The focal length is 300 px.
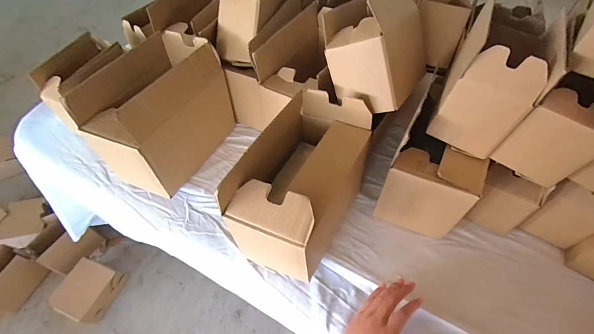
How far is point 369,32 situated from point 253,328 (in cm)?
99.5

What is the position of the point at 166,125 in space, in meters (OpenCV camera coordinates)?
(-0.230, -0.072, 0.523)

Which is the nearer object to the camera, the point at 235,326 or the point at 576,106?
the point at 576,106

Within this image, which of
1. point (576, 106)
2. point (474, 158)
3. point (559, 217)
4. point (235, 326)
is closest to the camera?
point (576, 106)

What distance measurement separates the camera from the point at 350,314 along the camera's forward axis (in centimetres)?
49.2

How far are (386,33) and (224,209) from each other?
0.417 meters

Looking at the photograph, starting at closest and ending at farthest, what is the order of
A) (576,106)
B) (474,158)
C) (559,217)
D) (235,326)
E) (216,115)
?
(576,106), (474,158), (559,217), (216,115), (235,326)

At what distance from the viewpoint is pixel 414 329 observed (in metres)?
0.473

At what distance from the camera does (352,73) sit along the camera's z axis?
458mm

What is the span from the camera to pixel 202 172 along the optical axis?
0.653 m

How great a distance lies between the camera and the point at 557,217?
1.645 feet

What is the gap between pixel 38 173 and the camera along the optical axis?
0.848m

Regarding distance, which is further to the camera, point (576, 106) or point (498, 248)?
point (498, 248)

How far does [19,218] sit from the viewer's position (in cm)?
124.9

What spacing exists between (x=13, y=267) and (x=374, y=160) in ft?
4.156

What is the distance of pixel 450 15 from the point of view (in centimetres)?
54.6

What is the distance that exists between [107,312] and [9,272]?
1.154 ft

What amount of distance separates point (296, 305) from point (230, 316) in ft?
2.174

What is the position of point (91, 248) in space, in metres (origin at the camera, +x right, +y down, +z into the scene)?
(-0.821, 0.324, 1.194)

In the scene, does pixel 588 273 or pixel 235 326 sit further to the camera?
pixel 235 326

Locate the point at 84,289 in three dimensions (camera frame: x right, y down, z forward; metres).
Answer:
(-0.761, 0.438, 1.068)

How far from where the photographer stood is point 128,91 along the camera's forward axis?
1.879ft

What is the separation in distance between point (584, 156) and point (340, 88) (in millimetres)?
334
